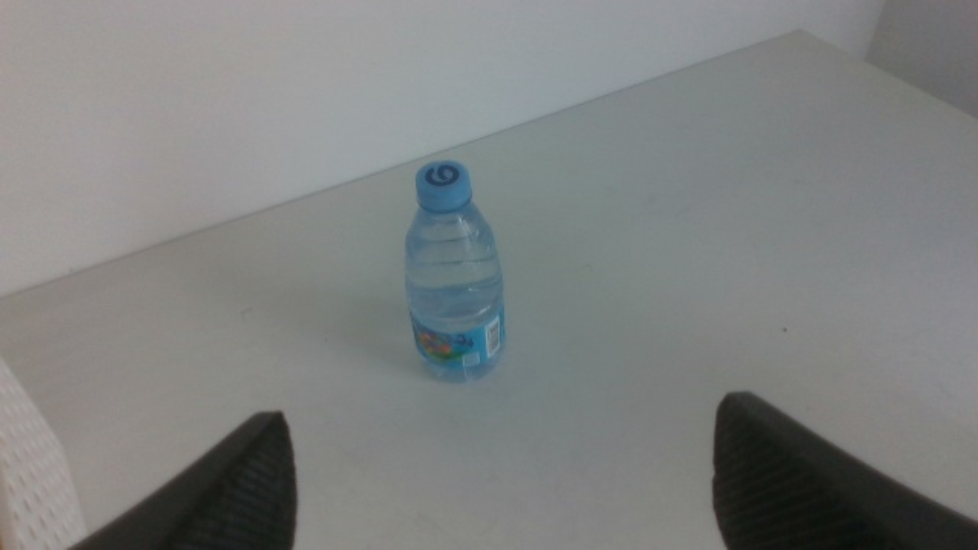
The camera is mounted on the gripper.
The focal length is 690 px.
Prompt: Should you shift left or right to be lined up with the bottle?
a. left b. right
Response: a.

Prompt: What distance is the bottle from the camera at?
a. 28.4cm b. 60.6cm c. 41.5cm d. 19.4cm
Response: c.

